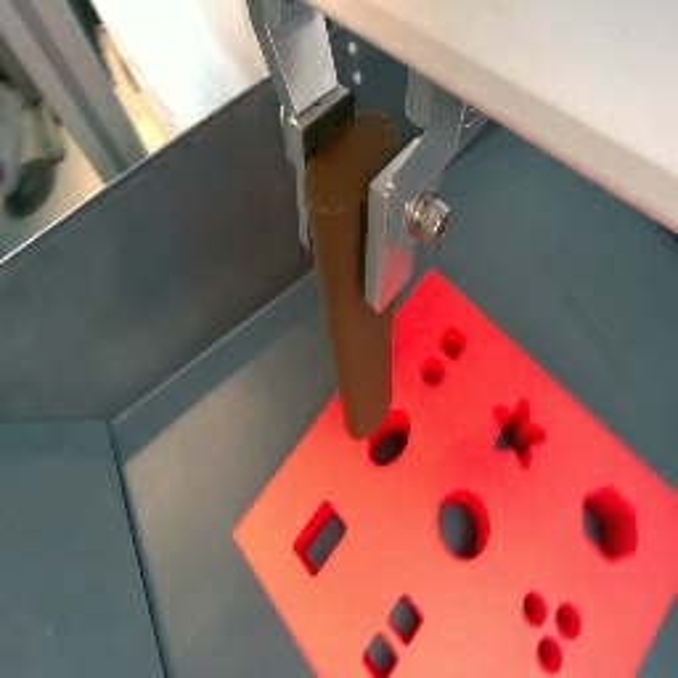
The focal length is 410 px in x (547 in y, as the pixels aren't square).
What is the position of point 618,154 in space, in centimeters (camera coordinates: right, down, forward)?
(4.2, -2.0, 6.0)

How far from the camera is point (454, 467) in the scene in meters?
0.298

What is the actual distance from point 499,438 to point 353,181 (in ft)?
0.879

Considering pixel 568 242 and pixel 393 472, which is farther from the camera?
pixel 568 242

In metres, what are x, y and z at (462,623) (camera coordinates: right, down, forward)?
(0.085, 0.138, 0.265)

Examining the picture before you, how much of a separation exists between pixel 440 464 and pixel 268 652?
0.173 meters

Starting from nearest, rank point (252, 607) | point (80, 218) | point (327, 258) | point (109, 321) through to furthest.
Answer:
1. point (327, 258)
2. point (80, 218)
3. point (252, 607)
4. point (109, 321)

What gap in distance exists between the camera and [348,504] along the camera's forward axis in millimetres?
299

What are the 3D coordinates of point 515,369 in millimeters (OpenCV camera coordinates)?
(141, 18, 315)

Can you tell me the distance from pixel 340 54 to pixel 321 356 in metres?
0.196

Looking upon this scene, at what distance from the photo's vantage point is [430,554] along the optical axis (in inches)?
11.08

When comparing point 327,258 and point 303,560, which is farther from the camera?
point 303,560

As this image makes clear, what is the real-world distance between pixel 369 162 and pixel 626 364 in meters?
0.339

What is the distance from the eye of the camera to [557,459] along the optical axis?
29.0cm

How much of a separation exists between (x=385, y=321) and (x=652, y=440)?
11.55 inches

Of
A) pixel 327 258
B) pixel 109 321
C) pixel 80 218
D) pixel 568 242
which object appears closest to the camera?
pixel 327 258

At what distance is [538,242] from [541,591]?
0.248 m

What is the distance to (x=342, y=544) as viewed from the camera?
0.291 metres

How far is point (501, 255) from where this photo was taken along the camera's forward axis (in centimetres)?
40.4

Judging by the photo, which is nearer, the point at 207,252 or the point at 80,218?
the point at 80,218

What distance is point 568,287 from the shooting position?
15.12 inches

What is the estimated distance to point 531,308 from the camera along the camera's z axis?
382 millimetres

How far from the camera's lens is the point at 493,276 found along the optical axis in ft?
1.305
